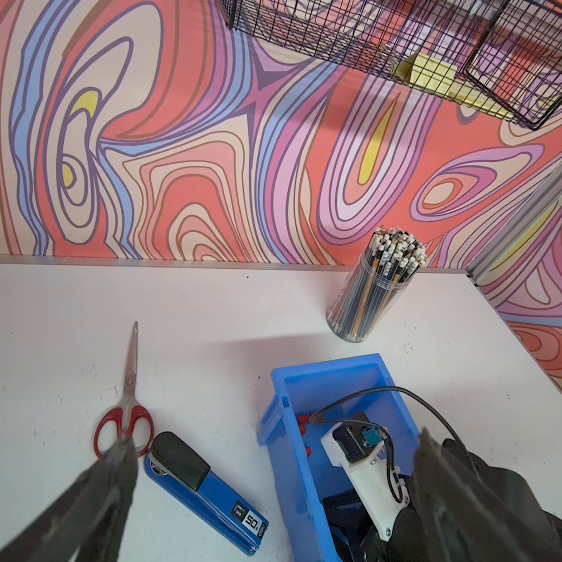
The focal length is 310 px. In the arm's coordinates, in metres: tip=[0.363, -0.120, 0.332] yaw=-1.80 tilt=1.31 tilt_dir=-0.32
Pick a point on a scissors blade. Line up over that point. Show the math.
Scissors blade: at (134, 338)
Spot straight below the gripper: below the picture
Gap right in the picture ≈ -0.112 m
Gap up in the picture ≈ 0.244 m
Picture right, in the arm's axes = (cos(yaw), sin(yaw)) = (cos(-1.80), sin(-1.80)) = (-0.227, -0.974)
Picture up, in the arm's axes = (-sin(yaw), cos(yaw)) = (0.974, -0.227)
Move = gap right · picture right + gap up · picture up = -0.112 · (-0.227, -0.974) + 0.244 · (0.974, -0.227) = (0.263, 0.054) m
Goal = tip + move = (0.363, -0.120) + (0.263, 0.054) = (0.626, -0.066) m
Length of the move = √(0.263² + 0.054²) = 0.268 m
Lined up before the move (within 0.02 m)? 0.268 ≥ 0.02, so no
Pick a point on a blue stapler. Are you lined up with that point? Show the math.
Blue stapler: at (177, 467)
Spot straight below the gripper: below the picture
Gap right in the picture ≈ -0.020 m
Gap up in the picture ≈ 0.076 m
Picture right, in the arm's axes = (cos(yaw), sin(yaw)) = (cos(-1.80), sin(-1.80)) = (-0.227, -0.974)
Picture up, in the arm's axes = (-sin(yaw), cos(yaw)) = (0.974, -0.227)
Move = gap right · picture right + gap up · picture up = -0.020 · (-0.227, -0.974) + 0.076 · (0.974, -0.227) = (0.079, 0.002) m
Goal = tip + move = (0.363, -0.120) + (0.079, 0.002) = (0.442, -0.118) m
Length of the move = √(0.079² + 0.002²) = 0.079 m
Lined up (within 0.02 m)? 0.079 ≥ 0.02, so no
